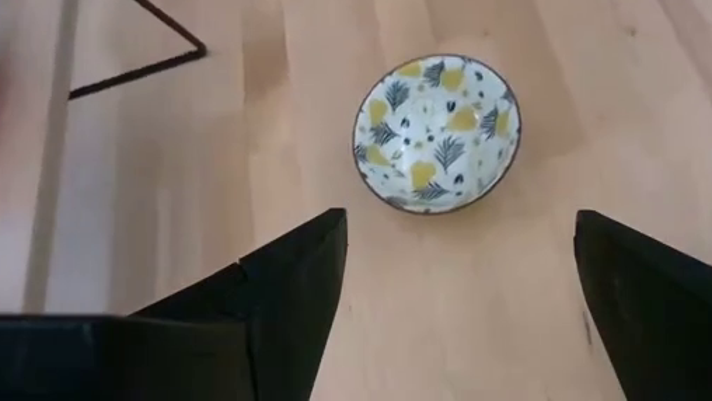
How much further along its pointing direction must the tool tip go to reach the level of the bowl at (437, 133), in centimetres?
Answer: approximately 25.5 centimetres
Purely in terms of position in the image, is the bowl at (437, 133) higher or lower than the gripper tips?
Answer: higher
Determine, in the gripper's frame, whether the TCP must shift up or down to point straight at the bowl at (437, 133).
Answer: down
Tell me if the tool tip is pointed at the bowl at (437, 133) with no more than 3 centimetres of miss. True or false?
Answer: false
